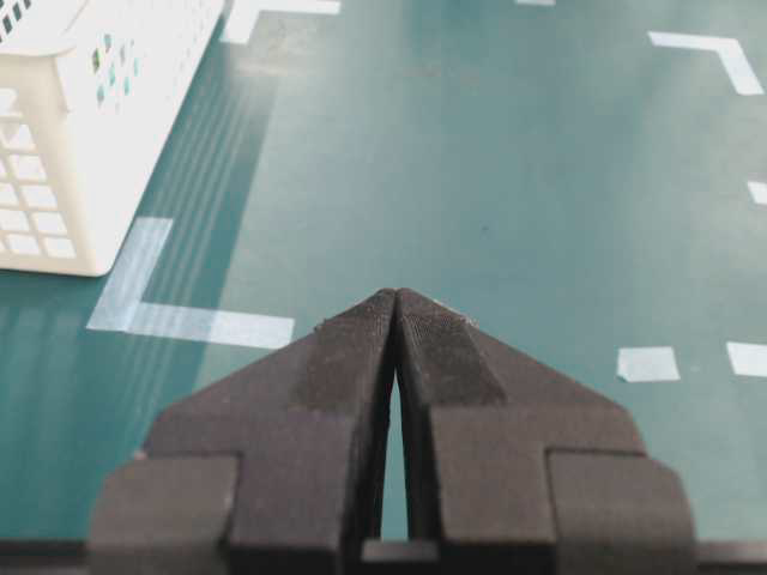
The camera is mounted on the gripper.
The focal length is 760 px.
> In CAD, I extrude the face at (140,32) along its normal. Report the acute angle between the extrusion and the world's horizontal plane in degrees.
4
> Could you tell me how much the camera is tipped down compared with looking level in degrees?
47
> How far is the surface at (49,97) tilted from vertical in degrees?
8
